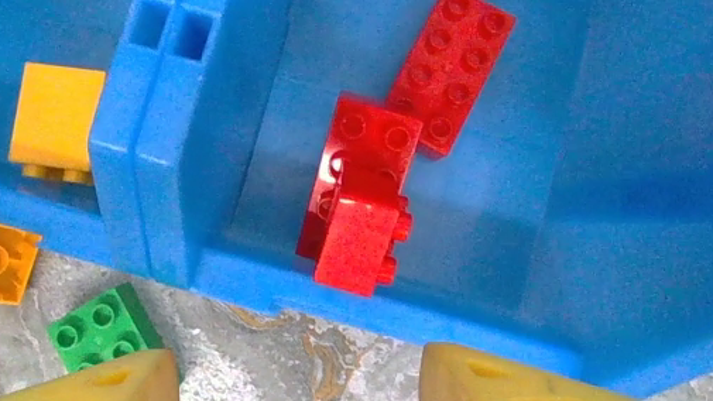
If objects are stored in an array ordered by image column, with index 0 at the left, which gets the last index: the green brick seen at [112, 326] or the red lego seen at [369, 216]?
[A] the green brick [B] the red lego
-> B
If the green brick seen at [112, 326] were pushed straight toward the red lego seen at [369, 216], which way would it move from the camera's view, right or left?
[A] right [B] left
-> A
